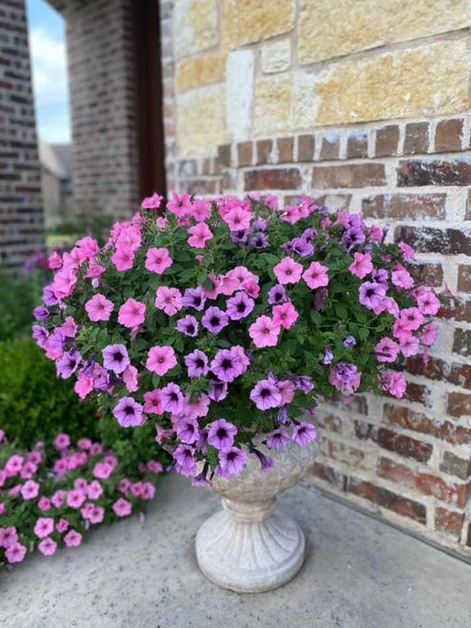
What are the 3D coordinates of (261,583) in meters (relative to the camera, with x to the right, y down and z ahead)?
(0.08, 0.79, 1.51)

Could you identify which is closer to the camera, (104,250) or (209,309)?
(209,309)

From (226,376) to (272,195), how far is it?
3.46 feet

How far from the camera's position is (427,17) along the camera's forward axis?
148 cm

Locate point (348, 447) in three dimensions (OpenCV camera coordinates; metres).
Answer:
(0.42, 0.50, 1.92)

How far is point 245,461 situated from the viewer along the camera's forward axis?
1187 millimetres

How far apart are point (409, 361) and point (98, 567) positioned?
1.20 metres

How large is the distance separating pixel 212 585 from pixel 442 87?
63.9 inches

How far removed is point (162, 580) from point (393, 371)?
957 mm

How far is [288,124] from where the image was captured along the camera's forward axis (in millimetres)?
1899

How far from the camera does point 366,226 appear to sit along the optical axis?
166 cm

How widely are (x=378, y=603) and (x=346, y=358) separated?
77 centimetres

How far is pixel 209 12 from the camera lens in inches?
84.0

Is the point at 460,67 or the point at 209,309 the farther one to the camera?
the point at 460,67

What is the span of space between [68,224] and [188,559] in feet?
11.9

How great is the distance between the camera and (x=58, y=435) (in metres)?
2.15

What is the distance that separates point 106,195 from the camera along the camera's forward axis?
194 inches

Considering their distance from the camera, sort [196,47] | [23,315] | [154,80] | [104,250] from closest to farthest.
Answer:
1. [104,250]
2. [196,47]
3. [23,315]
4. [154,80]

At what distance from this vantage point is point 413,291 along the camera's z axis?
1452 millimetres

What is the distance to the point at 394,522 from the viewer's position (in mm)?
1812

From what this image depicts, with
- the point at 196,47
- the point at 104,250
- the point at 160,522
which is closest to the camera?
the point at 104,250

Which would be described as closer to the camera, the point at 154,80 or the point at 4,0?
the point at 4,0

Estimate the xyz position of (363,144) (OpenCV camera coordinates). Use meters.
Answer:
(0.42, -0.56, 1.69)
